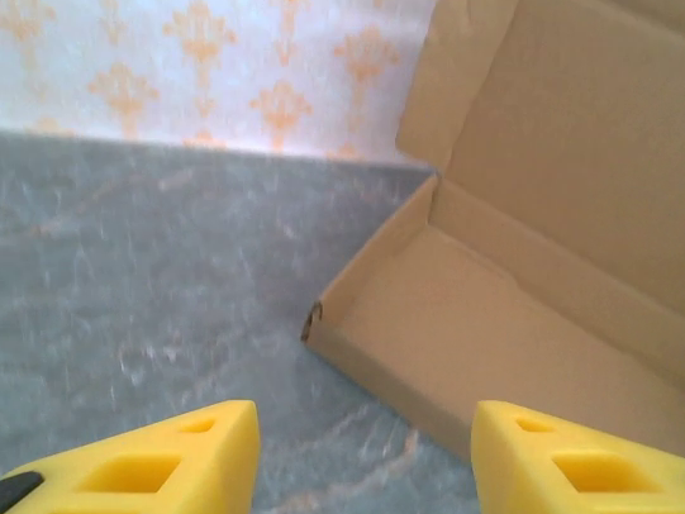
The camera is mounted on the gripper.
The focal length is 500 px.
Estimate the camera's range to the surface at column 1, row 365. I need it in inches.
Estimated at 12.0 in.
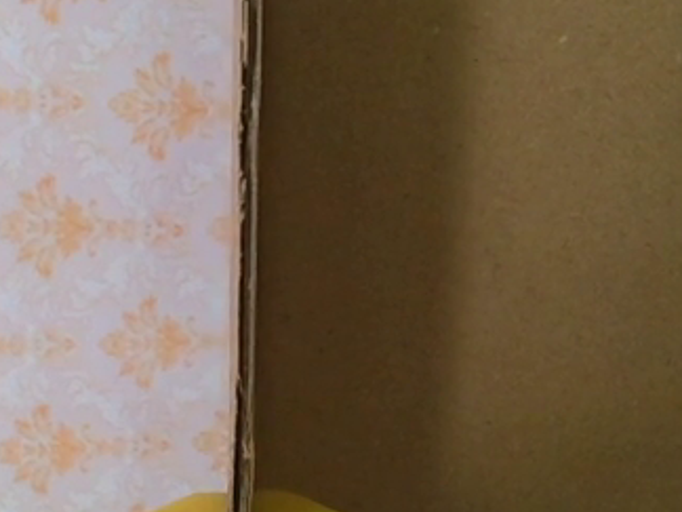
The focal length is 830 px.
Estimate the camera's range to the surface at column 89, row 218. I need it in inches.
Estimated at 18.1 in.
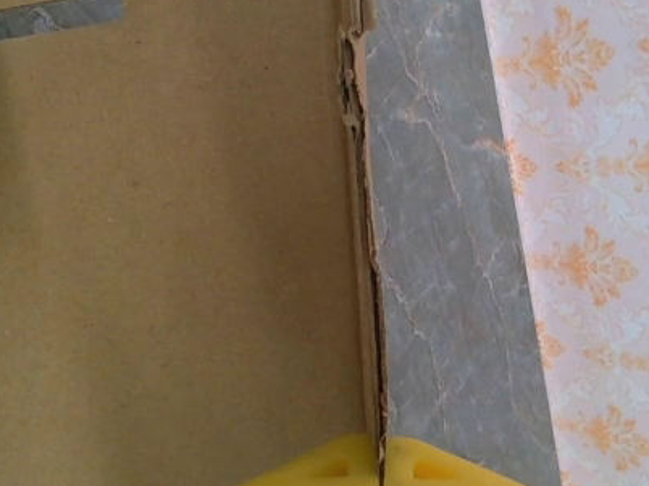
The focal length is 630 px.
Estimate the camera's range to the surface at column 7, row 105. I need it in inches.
Estimated at 6.7 in.
